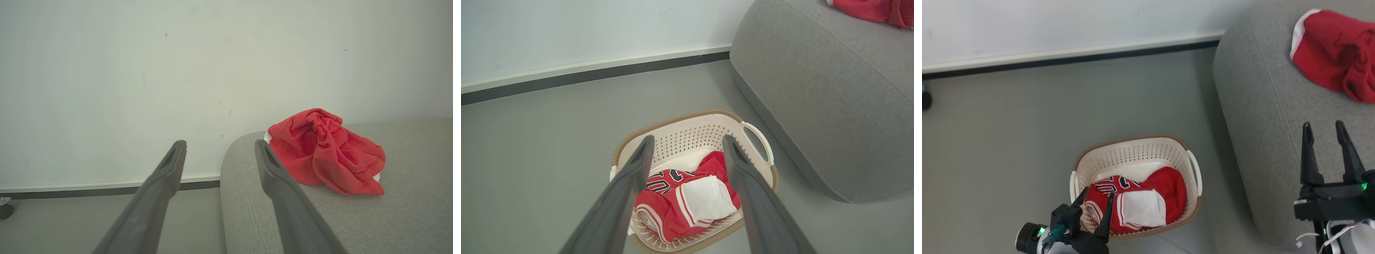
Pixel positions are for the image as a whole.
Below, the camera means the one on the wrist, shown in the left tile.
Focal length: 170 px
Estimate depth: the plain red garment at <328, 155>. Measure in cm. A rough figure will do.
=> About 24cm.
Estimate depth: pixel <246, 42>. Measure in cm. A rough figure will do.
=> About 51cm.
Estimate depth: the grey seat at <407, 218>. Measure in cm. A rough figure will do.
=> About 21cm.
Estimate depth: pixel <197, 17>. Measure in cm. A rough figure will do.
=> About 47cm.
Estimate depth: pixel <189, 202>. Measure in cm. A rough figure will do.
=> About 69cm.
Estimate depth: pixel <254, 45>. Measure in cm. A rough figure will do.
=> About 51cm.
